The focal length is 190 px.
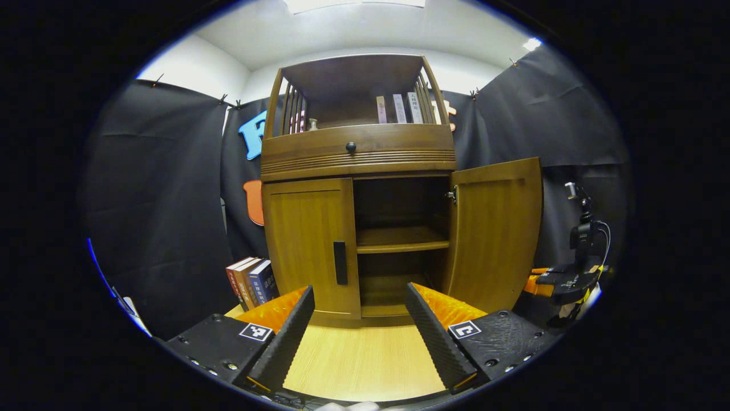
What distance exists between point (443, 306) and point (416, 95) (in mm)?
824

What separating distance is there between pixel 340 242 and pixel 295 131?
0.575 m

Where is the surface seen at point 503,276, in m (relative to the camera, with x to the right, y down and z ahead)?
(0.262, 0.143, 0.242)

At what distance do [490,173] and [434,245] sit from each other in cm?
27.4

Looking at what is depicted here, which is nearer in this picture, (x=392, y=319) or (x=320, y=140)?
(x=320, y=140)

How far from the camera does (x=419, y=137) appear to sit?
43.2 centimetres

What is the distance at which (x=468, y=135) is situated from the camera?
0.947 metres

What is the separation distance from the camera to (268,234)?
1.615ft

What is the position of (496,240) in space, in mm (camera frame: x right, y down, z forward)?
(256, 68, 276)

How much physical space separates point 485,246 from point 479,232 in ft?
0.130

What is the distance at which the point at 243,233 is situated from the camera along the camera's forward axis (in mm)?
931

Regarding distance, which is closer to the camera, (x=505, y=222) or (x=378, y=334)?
(x=505, y=222)

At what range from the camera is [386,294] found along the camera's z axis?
0.661m

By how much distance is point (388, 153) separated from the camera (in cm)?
44.1

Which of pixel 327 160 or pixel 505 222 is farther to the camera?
pixel 327 160

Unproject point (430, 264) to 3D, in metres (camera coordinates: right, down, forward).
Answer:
(0.277, 0.259, 0.678)

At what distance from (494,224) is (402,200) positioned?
54.0 centimetres

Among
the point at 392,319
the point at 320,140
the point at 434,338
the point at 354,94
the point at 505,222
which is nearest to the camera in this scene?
the point at 434,338

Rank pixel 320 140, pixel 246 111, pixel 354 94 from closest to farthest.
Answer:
pixel 320 140 → pixel 354 94 → pixel 246 111

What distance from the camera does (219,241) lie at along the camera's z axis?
32.19 inches

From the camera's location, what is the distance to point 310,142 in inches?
17.88

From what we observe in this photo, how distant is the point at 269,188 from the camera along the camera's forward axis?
1.549 feet

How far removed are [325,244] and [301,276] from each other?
15.4 centimetres
